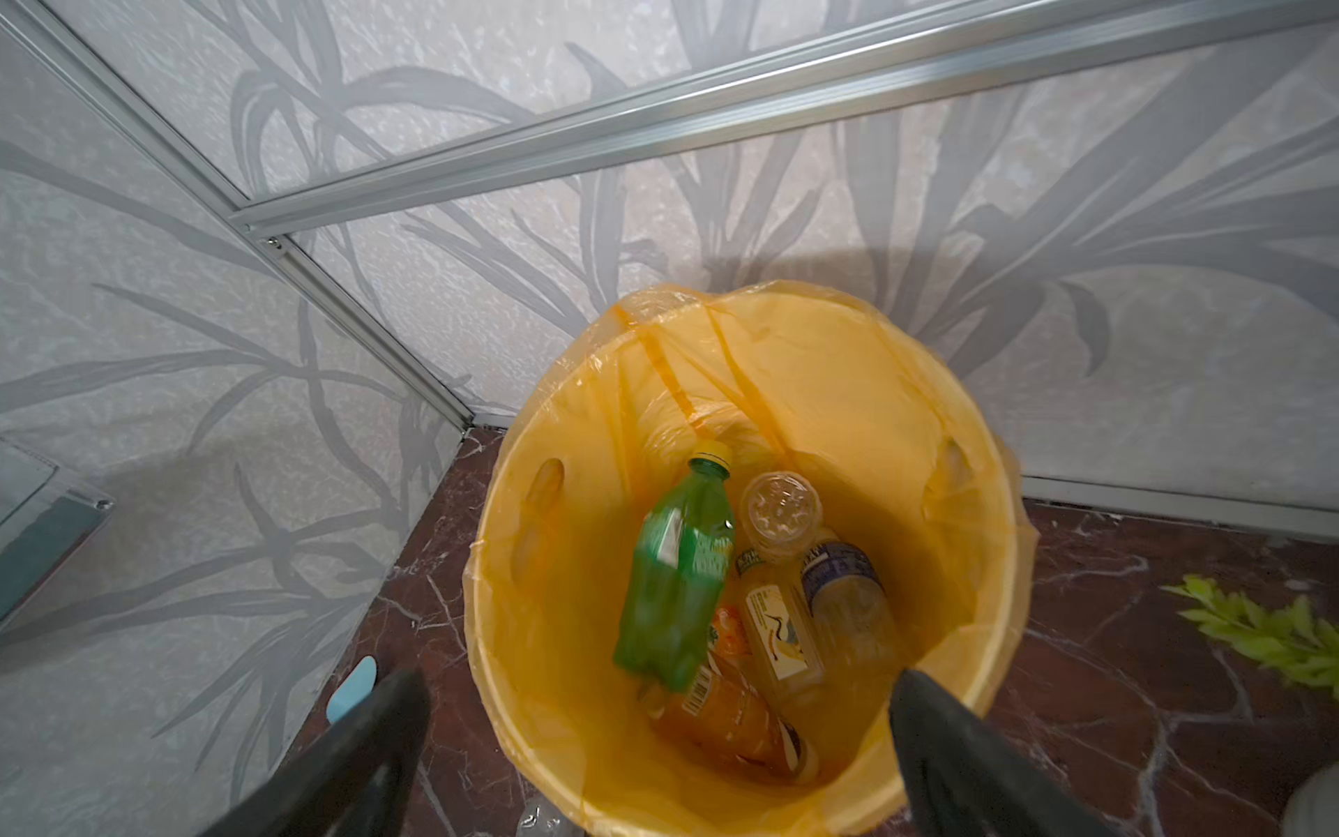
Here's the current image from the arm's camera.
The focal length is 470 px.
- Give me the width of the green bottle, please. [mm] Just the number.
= 65
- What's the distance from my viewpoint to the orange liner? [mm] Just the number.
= 300
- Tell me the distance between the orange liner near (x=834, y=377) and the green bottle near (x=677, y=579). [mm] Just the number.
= 162
